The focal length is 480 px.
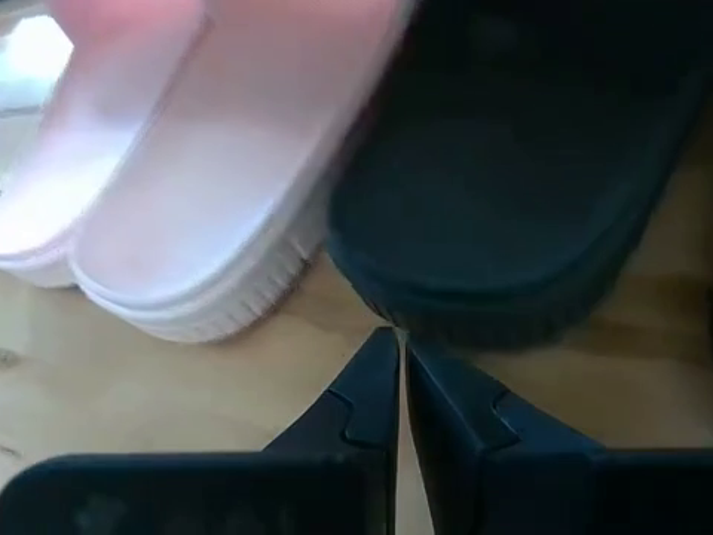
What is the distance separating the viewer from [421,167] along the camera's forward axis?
0.124m

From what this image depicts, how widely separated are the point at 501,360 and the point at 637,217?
0.046m

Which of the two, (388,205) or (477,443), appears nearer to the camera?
(477,443)

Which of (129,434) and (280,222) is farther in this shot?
(129,434)

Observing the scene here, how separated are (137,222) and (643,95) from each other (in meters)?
0.150

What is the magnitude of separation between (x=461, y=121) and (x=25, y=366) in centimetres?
19.3

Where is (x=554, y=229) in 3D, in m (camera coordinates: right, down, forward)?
(0.042, -0.008, 0.101)

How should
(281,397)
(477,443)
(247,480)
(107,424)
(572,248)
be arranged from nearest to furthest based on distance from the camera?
1. (247,480)
2. (477,443)
3. (572,248)
4. (281,397)
5. (107,424)

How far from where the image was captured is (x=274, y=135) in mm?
154

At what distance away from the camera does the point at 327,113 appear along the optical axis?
0.485 feet

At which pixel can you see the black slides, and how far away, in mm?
[517, 193], 109 mm

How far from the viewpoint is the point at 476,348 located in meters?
0.118

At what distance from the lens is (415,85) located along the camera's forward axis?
0.139 m

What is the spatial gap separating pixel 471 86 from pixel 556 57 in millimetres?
22

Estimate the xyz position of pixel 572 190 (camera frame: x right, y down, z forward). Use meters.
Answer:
(0.047, -0.017, 0.104)

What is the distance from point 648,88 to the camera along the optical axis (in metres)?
0.108

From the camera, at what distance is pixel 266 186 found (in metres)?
0.144

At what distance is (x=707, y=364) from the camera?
0.103m
